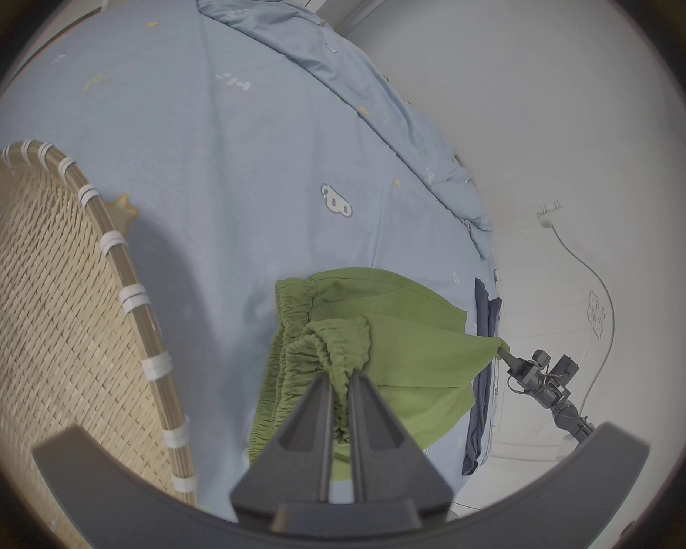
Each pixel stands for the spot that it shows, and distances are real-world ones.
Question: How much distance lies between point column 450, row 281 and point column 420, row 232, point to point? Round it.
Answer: 16 centimeters.

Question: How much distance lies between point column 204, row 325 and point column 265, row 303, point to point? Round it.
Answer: 5 centimeters.

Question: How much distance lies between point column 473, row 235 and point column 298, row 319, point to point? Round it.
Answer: 86 centimeters.

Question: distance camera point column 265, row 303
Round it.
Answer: 15 centimeters.

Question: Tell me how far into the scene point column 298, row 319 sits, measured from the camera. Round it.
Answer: 14 centimeters.

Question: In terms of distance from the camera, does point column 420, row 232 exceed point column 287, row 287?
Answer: Yes.

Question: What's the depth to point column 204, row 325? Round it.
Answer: 12 centimeters.

